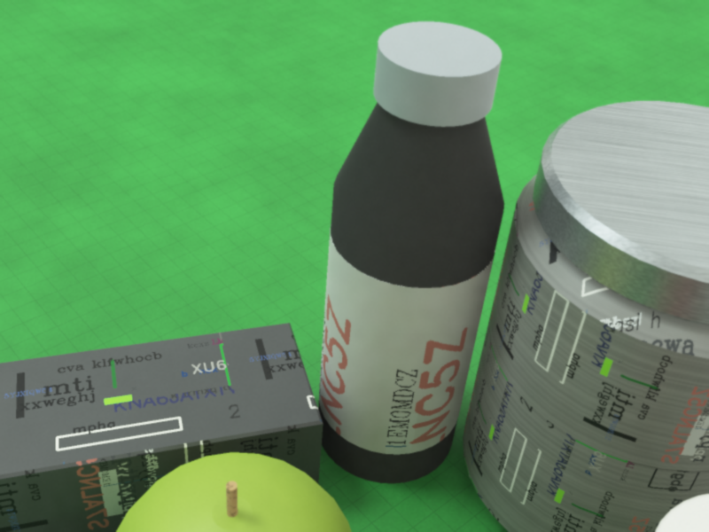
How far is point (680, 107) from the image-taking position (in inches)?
9.61

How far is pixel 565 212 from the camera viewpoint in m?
0.20

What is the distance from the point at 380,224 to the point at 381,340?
38mm

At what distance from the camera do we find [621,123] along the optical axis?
0.23 m

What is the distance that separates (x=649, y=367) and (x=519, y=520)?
78 mm

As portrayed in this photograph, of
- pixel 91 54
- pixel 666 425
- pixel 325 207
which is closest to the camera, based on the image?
pixel 666 425

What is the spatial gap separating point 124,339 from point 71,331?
0.80 inches

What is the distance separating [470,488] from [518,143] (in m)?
0.22

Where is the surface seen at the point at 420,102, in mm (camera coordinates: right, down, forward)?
(15, -38, 203)

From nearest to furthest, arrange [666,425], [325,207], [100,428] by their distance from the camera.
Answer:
[666,425], [100,428], [325,207]

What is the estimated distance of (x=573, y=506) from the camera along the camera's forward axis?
238 millimetres

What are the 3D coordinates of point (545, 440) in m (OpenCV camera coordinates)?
(0.051, 0.047, 0.233)

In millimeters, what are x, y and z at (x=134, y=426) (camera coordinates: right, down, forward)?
(-62, 45, 246)

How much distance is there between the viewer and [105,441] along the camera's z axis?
24.1 centimetres

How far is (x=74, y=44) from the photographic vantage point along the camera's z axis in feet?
1.65

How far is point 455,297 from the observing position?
233mm

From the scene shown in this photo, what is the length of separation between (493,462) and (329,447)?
0.06 m

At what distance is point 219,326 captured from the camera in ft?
1.08

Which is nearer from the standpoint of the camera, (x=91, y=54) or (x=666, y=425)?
(x=666, y=425)

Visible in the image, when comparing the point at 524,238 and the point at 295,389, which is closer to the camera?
the point at 524,238

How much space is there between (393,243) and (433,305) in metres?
0.02

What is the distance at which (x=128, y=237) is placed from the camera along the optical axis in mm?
368

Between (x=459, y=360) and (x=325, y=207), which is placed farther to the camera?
(x=325, y=207)
